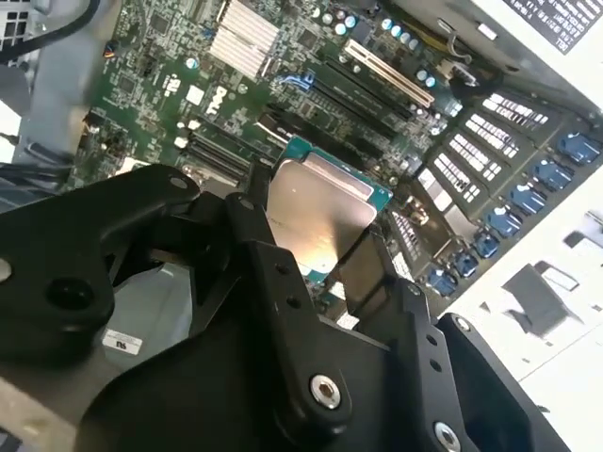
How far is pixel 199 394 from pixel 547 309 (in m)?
0.34

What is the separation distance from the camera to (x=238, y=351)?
0.238 feet

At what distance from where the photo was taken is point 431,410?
7.0cm

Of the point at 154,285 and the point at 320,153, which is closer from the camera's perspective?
the point at 320,153

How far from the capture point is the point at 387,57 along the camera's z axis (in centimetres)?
30.3

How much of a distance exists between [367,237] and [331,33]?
218 mm

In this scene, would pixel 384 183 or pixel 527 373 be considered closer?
pixel 384 183

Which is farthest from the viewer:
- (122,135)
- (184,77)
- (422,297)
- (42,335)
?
(122,135)

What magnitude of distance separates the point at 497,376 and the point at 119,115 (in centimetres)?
34.7

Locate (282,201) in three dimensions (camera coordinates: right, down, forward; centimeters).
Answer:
(-0.7, -0.9, 14.0)

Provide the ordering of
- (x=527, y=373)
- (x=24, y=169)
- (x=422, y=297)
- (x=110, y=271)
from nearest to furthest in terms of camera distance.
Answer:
(x=110, y=271) < (x=422, y=297) < (x=24, y=169) < (x=527, y=373)

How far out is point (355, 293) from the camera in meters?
0.14

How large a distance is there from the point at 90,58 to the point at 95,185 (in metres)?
0.30

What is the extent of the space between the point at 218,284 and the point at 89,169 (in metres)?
0.33

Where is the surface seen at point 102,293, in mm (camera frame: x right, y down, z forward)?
(-34, 12, 64)

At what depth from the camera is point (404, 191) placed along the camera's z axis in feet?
1.17

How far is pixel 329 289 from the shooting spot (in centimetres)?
39.8

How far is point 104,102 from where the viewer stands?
0.33 metres

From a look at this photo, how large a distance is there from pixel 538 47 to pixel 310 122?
0.19 m

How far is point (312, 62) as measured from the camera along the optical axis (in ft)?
1.01

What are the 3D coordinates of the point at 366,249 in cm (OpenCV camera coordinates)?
(2.6, 0.9, 14.4)

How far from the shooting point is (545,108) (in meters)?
0.24

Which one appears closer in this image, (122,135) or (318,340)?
(318,340)
